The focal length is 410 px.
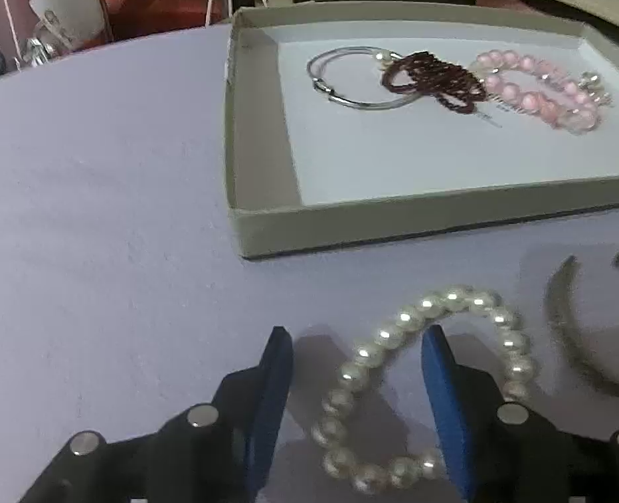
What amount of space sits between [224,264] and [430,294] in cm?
7.6

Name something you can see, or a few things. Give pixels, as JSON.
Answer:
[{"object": "white pearl bracelet", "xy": [407, 331]}]

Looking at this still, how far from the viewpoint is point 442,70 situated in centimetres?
21.8

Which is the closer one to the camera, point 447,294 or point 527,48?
point 447,294

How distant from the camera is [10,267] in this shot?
0.152 meters

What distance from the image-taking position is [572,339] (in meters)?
0.124

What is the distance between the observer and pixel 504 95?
208 mm

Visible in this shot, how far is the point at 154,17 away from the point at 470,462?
628mm

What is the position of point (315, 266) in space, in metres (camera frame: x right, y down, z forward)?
(0.002, 0.006, 0.149)

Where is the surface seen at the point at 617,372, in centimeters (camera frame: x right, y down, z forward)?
(11.2, 4.7, 11.5)

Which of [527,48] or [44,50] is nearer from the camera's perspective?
[527,48]

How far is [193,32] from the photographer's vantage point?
0.915 ft

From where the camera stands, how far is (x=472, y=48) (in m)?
0.254

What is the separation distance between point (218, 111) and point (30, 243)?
0.393 ft

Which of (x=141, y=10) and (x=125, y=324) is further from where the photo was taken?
(x=141, y=10)

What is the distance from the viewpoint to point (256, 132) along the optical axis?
19.3 centimetres

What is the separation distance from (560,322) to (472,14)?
243 millimetres

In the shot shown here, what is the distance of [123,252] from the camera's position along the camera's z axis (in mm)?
156
